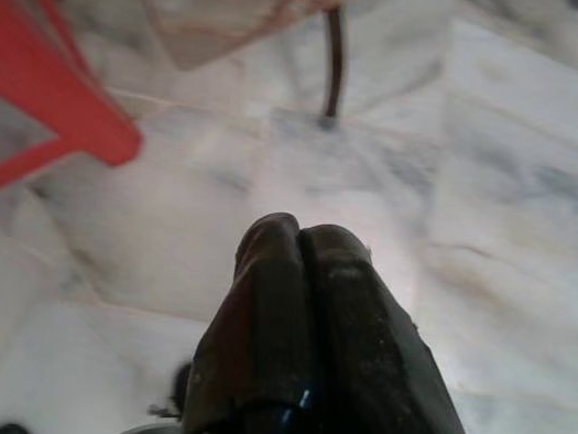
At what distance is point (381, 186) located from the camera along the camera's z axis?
0.674m

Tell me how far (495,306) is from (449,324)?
0.076 metres

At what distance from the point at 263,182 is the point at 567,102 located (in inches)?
21.40

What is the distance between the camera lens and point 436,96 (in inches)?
28.36

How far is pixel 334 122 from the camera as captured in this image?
68.2cm

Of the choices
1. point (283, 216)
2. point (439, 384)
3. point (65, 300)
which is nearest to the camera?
point (439, 384)

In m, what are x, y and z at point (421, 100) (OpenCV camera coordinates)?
(0.207, -0.183, 0.712)

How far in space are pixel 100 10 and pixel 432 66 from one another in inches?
22.37

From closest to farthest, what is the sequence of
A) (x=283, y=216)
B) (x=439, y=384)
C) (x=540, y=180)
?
(x=439, y=384)
(x=283, y=216)
(x=540, y=180)

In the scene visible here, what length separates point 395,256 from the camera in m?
0.663

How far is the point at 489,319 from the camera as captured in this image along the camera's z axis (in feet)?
2.191

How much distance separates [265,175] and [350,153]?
132 mm

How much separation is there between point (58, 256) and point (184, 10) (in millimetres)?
444

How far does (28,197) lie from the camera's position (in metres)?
0.642

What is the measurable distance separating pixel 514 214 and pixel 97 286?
0.631 metres

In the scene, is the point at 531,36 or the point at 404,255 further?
the point at 531,36

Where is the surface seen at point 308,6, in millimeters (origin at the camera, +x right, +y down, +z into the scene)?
(18, -190, 404)

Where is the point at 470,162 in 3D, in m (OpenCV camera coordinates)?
(0.281, -0.084, 0.704)

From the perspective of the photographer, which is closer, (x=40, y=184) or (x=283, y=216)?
(x=283, y=216)

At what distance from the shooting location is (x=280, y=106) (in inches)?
26.71

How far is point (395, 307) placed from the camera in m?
0.067

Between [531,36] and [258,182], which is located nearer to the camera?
[258,182]

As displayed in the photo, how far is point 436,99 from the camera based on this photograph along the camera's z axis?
71.9cm
